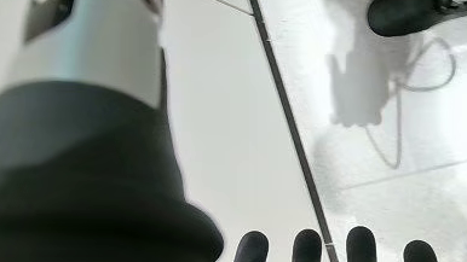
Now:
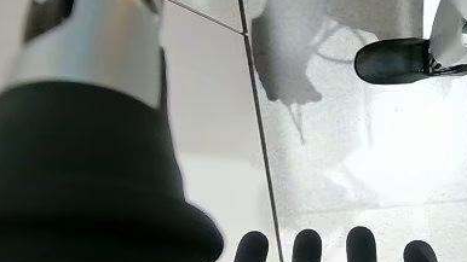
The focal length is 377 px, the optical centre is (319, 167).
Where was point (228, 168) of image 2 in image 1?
[239, 128]
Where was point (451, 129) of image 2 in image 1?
out of view
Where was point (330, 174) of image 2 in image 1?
[362, 143]
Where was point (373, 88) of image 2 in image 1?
[392, 46]
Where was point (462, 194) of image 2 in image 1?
out of view
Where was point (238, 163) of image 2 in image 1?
[254, 127]
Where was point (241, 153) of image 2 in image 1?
[257, 119]
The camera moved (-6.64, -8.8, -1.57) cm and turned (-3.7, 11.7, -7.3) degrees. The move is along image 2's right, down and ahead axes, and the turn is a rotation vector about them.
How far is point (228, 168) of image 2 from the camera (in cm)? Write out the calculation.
Same point in image 1: (239, 128)
Lens distortion: small
With the camera's turn undone = (239, 128) rotated by (3.7, -11.7, 7.3) degrees = (160, 84)
Parallax in y = 84 − 168 = -84 px
Pixels from centre = 84 − 167 = -83 px
Depth = (focal length × move down − pixels from centre × move ahead) ÷ parallax = (377 × (-8.8) − (-83) × (-1.57)) ÷ (-84) = (-3317.6 − 130.31) ÷ (-84) = -3447.91 ÷ (-84) = 41.0 cm
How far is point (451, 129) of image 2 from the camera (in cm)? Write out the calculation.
Same point in image 1: out of view, so can't triangulate
Depth ≈ 59.6 cm
